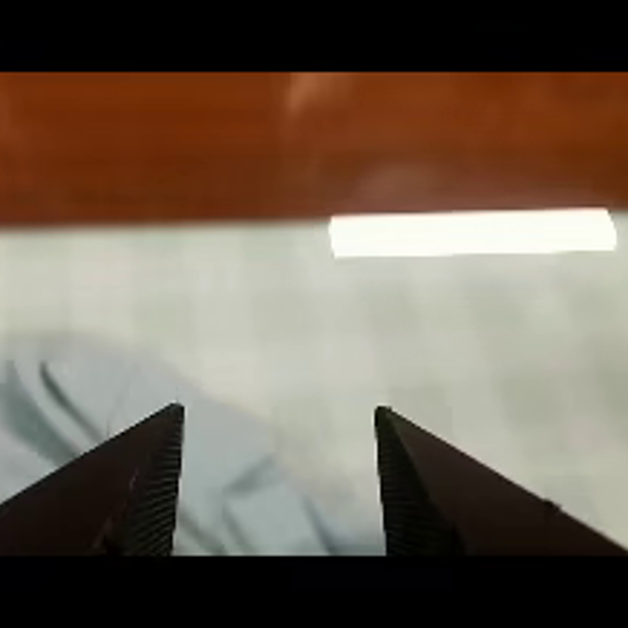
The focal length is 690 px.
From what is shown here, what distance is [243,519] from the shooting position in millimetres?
381

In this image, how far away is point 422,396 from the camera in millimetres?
440

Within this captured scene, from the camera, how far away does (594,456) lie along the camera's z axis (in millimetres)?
440

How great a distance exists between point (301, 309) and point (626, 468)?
0.751 ft

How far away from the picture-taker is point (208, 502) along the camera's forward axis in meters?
0.382

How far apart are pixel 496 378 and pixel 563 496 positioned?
3.27 inches

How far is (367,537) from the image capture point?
38.8 cm

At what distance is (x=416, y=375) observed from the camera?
0.447 meters

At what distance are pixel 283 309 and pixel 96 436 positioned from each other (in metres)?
0.143

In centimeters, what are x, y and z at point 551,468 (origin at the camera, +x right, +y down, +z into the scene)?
(14.7, 9.5, 43.1)

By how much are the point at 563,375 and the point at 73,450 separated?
12.46 inches

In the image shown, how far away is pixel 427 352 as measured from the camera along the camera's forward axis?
1.508 ft

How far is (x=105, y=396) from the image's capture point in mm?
401

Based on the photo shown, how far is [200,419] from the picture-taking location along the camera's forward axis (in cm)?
40.5

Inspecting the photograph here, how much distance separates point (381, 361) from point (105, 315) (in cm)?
17.8

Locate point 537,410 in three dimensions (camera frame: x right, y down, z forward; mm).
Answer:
(144, 63, 451)

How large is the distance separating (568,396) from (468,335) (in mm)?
76

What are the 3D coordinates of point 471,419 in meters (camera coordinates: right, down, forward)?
(0.099, 0.066, 0.438)
